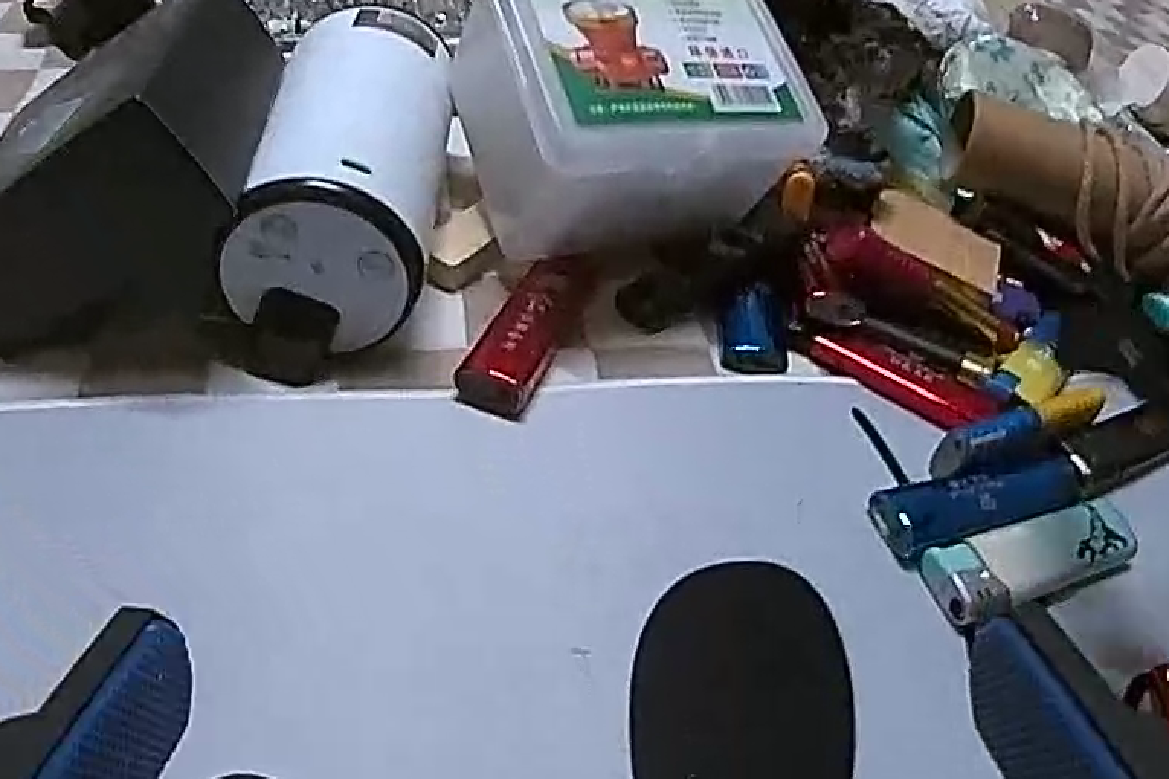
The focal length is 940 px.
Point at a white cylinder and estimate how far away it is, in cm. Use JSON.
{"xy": [339, 200], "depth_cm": 24.3}
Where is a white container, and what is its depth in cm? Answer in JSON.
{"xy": [637, 96], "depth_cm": 26.8}
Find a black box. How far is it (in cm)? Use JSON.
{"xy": [93, 214], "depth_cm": 22.6}
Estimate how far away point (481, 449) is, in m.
0.258
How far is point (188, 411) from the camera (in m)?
0.250
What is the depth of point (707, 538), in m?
0.246
